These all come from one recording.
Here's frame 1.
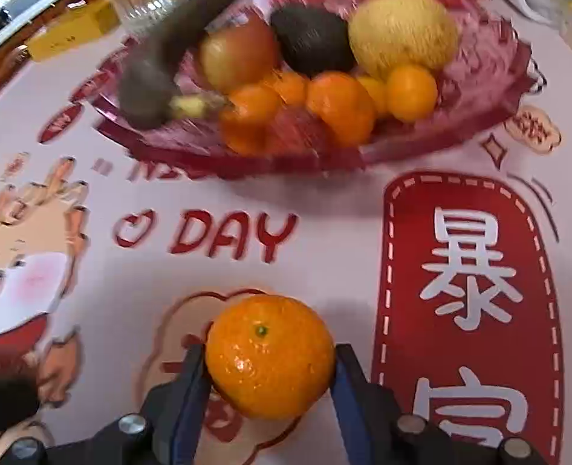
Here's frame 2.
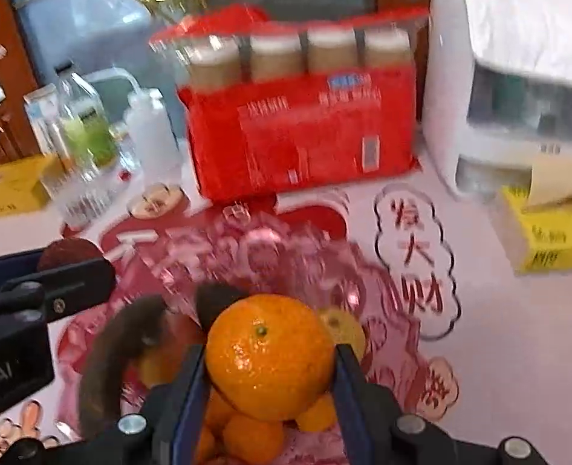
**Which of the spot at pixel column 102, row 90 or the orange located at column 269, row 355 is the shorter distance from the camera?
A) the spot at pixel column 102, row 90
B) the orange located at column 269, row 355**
B)

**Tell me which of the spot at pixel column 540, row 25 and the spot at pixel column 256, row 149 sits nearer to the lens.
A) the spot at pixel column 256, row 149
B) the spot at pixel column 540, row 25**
B)

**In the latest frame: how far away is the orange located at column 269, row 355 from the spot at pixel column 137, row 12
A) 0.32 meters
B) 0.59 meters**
B)

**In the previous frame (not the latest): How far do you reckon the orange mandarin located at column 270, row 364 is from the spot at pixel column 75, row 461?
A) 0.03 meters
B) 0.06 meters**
B)

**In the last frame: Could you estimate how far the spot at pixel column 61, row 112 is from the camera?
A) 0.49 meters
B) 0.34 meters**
A)

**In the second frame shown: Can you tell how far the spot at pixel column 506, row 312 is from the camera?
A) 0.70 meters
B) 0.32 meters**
B)

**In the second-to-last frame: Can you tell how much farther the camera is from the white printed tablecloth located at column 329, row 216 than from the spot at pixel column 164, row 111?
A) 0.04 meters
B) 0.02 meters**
A)

